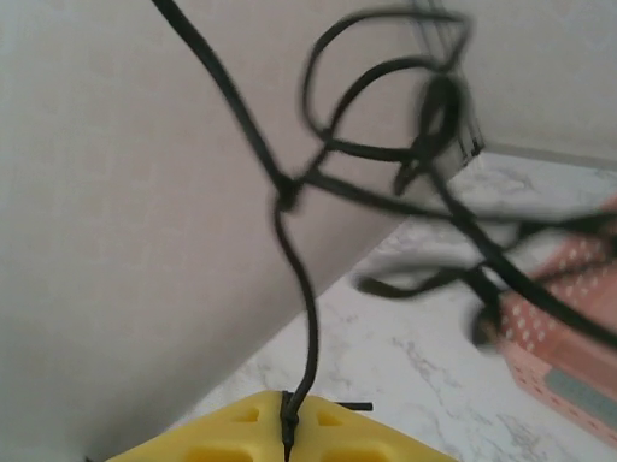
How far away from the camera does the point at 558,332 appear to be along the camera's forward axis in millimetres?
432

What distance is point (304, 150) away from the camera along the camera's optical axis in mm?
643

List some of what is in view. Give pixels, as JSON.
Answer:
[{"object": "small knot", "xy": [286, 191]}, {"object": "black cable", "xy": [309, 318]}]

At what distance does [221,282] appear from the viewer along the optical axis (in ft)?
2.057

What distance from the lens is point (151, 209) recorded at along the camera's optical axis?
1.809 feet

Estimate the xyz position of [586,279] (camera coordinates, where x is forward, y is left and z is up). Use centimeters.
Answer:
(43.4, -24.8, -4.4)

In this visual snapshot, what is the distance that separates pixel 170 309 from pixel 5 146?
0.265m

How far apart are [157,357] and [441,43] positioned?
58.5 centimetres

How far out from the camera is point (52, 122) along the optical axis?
0.471 meters

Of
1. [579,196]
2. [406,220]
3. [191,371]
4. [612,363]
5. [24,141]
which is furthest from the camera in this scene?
[406,220]

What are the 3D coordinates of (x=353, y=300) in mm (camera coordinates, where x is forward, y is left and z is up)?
(605, -57, -88)

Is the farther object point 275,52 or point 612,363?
point 275,52

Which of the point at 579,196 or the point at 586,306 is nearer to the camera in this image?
the point at 586,306

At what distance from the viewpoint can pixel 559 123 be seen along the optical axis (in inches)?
25.13

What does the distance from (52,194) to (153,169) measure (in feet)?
0.363

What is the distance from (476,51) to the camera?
665mm

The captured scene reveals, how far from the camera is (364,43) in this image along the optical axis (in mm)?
648

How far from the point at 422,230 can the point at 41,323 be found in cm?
48.4
